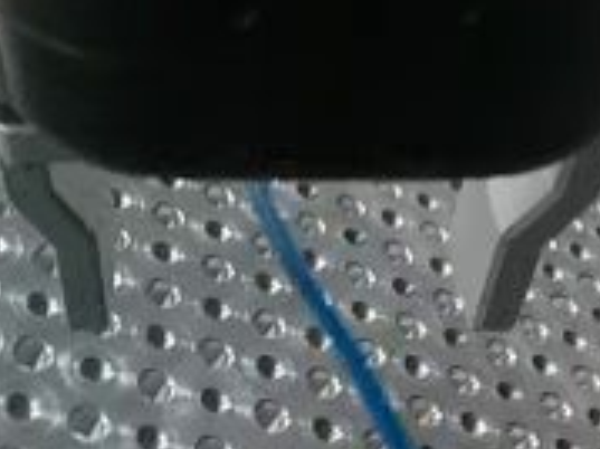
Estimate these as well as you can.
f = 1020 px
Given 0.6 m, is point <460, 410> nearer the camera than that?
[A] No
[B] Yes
B
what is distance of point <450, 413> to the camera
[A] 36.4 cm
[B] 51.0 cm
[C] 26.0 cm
C
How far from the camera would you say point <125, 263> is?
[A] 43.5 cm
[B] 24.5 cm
B
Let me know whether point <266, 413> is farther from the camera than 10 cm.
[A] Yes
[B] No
A
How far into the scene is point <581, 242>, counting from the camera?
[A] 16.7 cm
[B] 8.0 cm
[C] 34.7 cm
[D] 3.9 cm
C
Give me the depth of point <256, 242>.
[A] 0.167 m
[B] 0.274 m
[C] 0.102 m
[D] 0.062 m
B
